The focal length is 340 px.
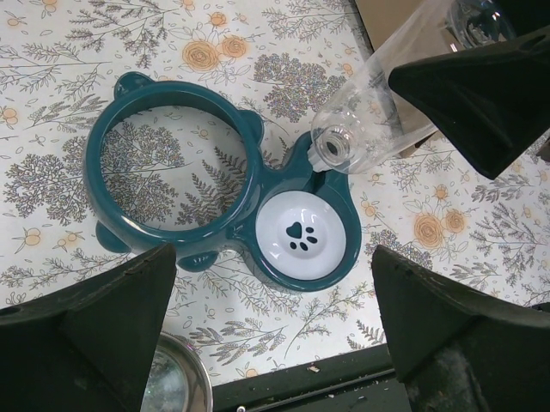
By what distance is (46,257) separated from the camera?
0.284 metres

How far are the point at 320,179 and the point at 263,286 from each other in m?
0.117

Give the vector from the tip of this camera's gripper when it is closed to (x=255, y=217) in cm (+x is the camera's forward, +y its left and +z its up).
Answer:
(14.3, 1.6, 1.2)

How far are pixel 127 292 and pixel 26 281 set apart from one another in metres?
0.241

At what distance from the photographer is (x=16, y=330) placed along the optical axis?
0.058 metres

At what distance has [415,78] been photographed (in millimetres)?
175

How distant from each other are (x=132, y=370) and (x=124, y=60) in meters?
0.333

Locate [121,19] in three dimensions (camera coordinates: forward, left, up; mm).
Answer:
(353, 165, 203)

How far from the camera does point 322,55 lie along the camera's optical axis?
41.1 cm

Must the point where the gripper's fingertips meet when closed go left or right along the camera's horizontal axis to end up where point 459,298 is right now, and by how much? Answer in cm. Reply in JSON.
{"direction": "right", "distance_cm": 5.0}

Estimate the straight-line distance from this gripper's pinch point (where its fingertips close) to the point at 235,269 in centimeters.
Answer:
18.1

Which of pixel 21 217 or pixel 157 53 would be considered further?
pixel 157 53

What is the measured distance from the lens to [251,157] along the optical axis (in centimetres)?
27.8

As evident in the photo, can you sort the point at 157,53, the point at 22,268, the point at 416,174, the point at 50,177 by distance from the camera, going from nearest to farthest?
1. the point at 22,268
2. the point at 50,177
3. the point at 157,53
4. the point at 416,174

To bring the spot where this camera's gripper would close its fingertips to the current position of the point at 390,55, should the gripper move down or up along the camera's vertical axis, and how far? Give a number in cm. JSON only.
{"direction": "up", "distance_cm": 11.1}

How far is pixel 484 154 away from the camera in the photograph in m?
0.167

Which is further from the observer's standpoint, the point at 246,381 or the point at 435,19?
the point at 246,381

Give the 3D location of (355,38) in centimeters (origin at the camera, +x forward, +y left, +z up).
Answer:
(43.1, -10.3, 22.2)

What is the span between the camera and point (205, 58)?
0.368 m

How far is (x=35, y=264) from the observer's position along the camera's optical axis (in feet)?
0.919

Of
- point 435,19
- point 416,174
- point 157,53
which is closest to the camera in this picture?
point 435,19

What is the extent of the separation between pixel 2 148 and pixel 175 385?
260 mm

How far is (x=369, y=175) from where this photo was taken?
15.22 inches

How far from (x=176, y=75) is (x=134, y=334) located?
12.33 inches

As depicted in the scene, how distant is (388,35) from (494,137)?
11.08 inches

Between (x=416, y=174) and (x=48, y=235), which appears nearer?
(x=48, y=235)

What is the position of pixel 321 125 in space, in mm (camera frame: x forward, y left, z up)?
(282, -38, 70)
